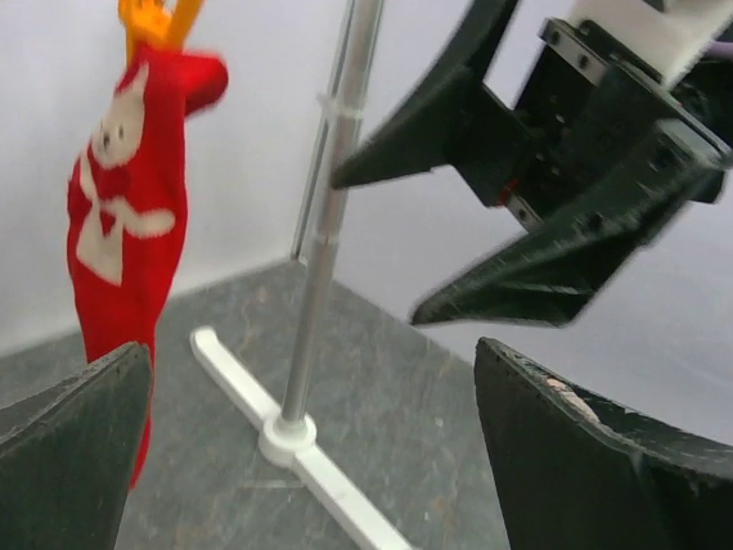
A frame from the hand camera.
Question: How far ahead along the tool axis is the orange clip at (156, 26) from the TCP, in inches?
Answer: 4.6 in.

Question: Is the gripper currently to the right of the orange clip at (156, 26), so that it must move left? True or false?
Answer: True.

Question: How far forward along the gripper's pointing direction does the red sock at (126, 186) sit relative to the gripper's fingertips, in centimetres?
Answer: 7.6 cm.

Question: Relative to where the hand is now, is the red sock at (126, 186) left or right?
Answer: Left.

